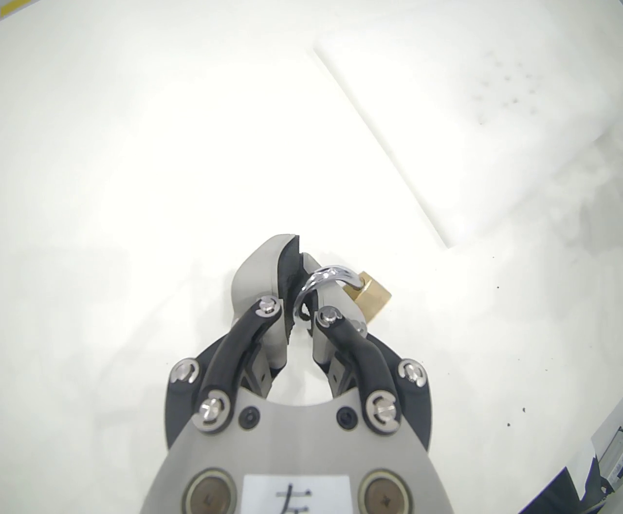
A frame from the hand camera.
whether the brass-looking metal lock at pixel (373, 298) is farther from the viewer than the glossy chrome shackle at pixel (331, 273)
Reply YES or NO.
YES
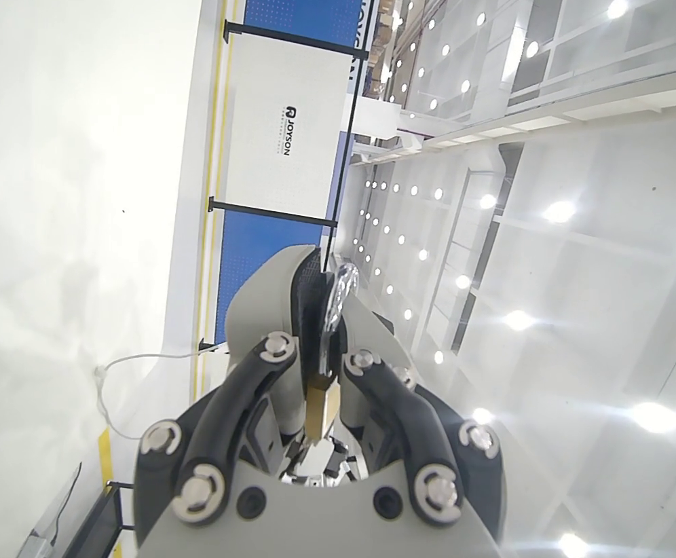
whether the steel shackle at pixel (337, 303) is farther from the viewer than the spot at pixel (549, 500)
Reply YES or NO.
NO
